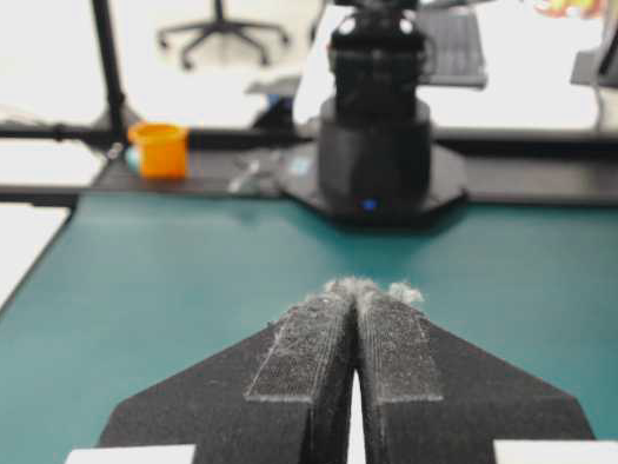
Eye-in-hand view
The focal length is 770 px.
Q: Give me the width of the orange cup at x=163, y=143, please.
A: 5.1 cm.
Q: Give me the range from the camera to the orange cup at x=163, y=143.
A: 84.3 cm.
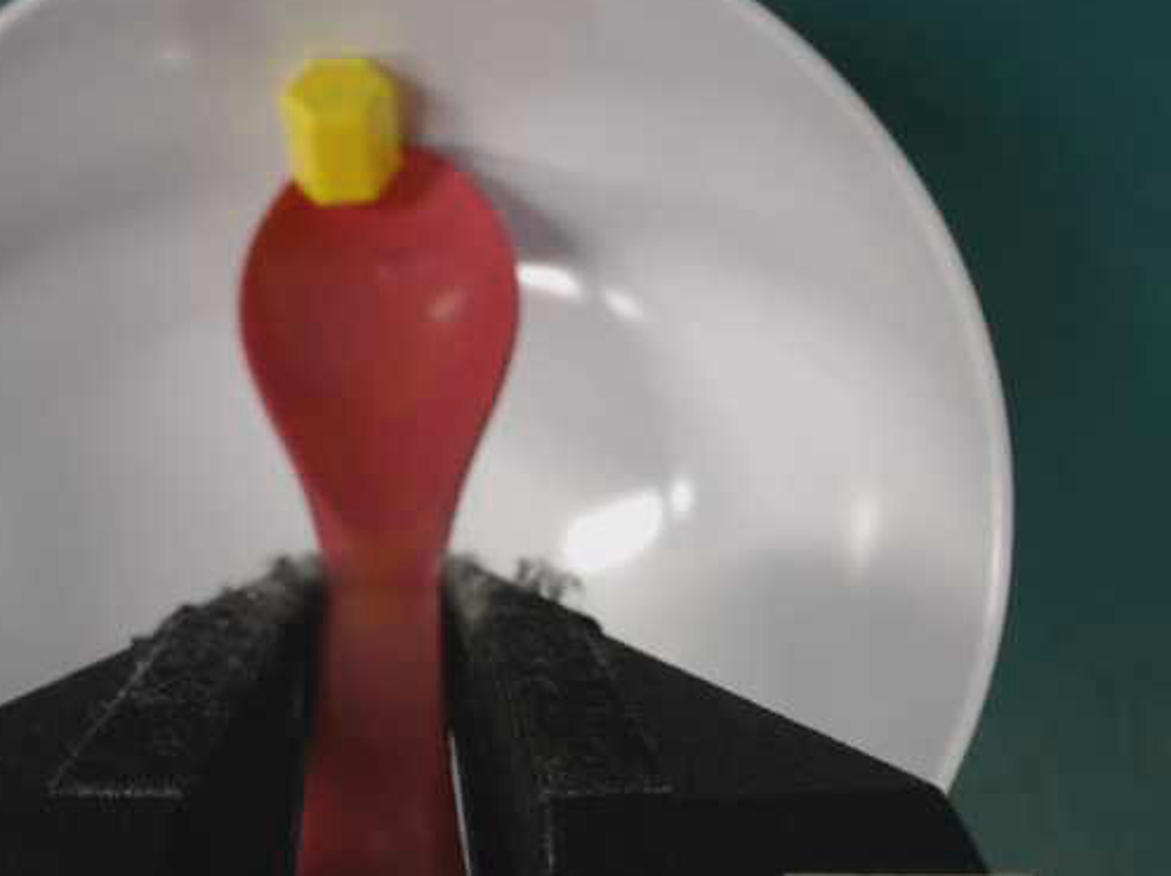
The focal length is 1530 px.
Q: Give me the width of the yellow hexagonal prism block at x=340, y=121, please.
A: 1.5 cm.
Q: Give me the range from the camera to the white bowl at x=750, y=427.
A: 23.1 cm.
